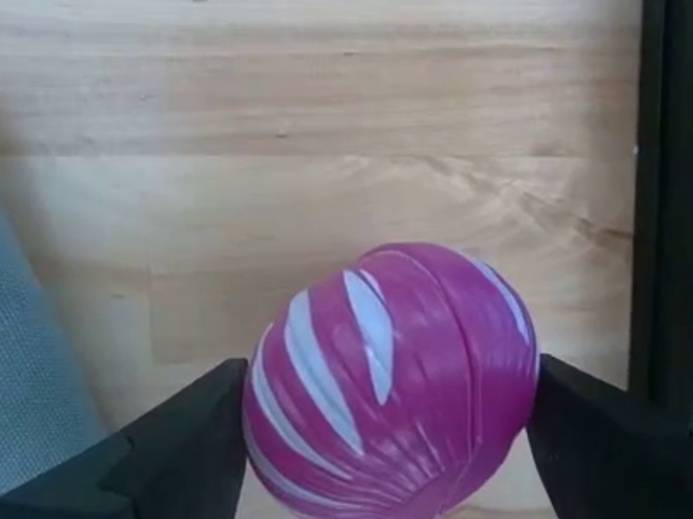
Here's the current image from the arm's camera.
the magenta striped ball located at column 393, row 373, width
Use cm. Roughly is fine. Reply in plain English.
Close to 5 cm.

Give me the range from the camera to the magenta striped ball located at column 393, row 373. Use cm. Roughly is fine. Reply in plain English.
Looks like 8 cm.

